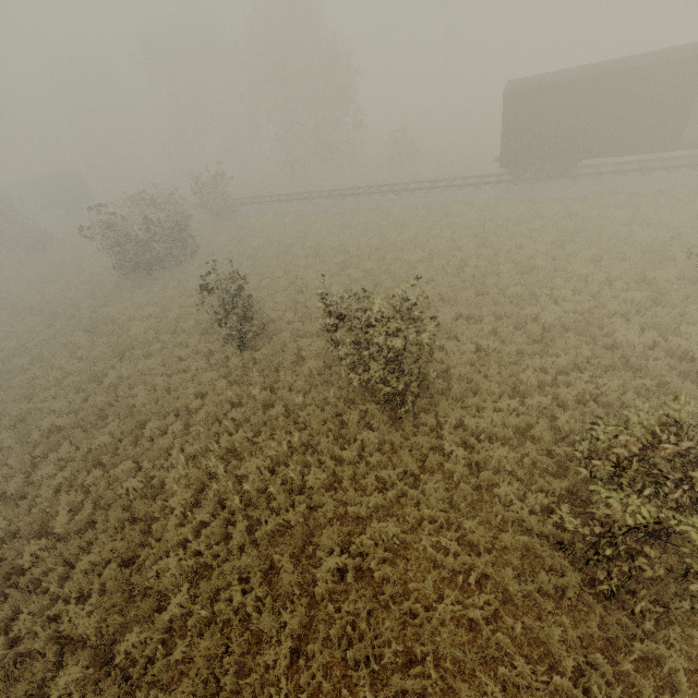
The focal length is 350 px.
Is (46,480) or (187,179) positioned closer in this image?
(46,480)

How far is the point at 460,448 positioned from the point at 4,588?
11129 mm

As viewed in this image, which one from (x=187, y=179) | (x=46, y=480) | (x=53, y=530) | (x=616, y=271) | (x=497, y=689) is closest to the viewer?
(x=497, y=689)

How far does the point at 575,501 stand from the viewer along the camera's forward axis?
732cm

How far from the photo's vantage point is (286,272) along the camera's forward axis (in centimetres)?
1919

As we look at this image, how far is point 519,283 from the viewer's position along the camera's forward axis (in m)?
13.4

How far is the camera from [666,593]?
5.77 m

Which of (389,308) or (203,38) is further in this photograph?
(203,38)

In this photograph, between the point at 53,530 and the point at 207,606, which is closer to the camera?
the point at 207,606

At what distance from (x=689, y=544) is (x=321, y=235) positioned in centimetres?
2116

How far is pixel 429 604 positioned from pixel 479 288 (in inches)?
426

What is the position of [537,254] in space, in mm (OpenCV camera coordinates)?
(8061, -4042, 14953)

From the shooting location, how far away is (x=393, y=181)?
2816cm

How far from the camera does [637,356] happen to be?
975 cm

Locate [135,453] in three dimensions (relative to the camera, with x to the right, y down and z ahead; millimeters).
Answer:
(-6510, 3180, 10656)

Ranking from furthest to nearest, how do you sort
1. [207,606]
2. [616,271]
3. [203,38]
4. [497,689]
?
[203,38] → [616,271] → [207,606] → [497,689]

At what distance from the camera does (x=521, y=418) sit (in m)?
8.83

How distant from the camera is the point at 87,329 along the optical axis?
18406mm

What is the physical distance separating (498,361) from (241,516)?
8.07 metres

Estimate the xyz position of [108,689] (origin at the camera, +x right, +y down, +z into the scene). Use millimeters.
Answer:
(-4239, 6008, 6152)

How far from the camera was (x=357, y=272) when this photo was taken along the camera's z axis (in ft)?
54.1
